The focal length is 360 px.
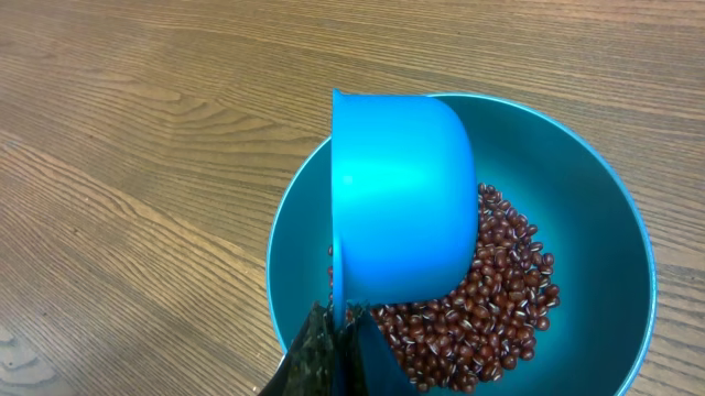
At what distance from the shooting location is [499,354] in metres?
0.19

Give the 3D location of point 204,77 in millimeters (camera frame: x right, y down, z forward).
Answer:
(-161, -132, 395)

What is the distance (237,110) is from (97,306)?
22.4 centimetres

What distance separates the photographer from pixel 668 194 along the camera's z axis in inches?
9.30

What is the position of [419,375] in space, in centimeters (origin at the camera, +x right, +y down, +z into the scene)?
(3.8, 9.8, 19.3)

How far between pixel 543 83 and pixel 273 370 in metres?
0.31

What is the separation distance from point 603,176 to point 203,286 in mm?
289

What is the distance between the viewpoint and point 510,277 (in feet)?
0.65

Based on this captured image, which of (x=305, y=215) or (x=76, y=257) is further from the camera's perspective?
(x=76, y=257)

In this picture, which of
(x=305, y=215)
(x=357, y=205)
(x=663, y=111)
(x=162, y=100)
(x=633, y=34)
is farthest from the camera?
(x=162, y=100)

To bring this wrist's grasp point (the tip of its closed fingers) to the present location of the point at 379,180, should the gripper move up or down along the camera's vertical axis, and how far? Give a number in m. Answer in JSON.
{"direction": "up", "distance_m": 0.039}

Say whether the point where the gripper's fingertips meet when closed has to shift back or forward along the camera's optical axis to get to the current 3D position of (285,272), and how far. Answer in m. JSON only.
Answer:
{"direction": "forward", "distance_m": 0.094}

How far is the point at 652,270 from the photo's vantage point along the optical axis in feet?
0.44

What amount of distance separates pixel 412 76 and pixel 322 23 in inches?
4.98

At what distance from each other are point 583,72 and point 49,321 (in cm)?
51.7

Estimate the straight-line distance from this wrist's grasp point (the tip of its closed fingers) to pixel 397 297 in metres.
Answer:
0.03

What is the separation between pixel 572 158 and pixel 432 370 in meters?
0.13

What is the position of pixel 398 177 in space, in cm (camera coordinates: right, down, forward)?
(1.4, -0.5, 10.6)

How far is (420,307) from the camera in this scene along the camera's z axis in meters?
0.20

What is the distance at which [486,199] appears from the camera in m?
0.22

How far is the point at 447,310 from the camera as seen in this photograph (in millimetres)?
194

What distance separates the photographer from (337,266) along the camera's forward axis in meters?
0.10

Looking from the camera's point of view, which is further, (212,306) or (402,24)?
(402,24)

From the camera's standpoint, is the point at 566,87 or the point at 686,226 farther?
the point at 566,87

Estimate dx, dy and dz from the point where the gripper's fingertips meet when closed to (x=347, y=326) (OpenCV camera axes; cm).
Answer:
(0.0, -0.5, -1.4)

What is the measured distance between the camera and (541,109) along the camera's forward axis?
282 millimetres

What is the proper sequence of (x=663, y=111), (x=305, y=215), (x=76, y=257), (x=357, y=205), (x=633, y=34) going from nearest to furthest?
(x=357, y=205), (x=305, y=215), (x=663, y=111), (x=633, y=34), (x=76, y=257)
